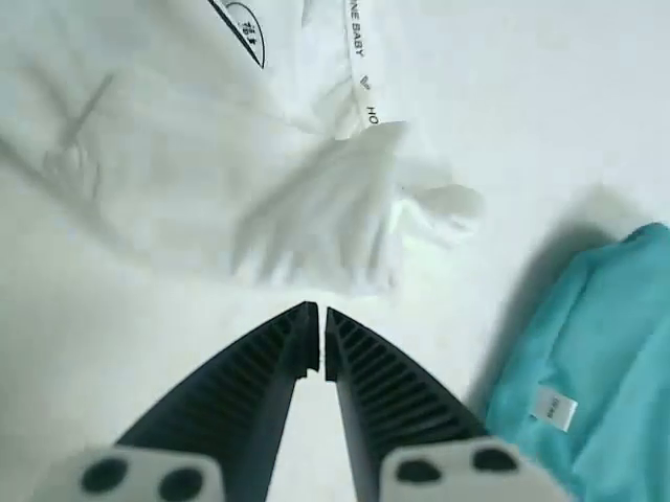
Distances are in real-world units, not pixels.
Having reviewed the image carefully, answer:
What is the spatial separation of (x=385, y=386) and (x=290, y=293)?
3.91 inches

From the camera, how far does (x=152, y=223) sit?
0.18 m

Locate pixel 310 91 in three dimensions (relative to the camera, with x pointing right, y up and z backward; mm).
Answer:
(-14, 65, -191)

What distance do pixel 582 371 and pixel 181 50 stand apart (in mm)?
209

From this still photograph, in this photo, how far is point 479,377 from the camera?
0.21 meters

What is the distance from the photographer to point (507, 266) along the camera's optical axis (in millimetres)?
213

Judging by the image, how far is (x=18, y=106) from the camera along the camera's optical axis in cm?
17.0

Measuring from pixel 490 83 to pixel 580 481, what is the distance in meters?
0.18

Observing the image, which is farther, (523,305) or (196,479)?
(523,305)

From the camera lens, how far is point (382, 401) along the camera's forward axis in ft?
0.31

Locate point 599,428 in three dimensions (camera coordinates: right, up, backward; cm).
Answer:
(10.9, -7.6, -20.4)

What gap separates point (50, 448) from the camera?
177 millimetres

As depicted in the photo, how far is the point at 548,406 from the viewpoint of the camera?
7.85 inches

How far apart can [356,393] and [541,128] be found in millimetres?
169

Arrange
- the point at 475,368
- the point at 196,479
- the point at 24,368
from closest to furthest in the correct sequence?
the point at 196,479, the point at 24,368, the point at 475,368

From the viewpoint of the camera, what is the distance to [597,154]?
0.22 metres

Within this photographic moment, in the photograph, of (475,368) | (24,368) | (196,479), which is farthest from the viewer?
(475,368)

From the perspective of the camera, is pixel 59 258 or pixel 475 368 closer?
pixel 59 258

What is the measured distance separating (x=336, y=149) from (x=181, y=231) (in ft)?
0.23

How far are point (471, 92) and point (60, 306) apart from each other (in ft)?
0.61

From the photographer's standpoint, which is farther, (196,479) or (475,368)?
(475,368)

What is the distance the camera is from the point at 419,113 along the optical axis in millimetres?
202

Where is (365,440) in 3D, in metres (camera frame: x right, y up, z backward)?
(0.004, -0.034, -0.085)
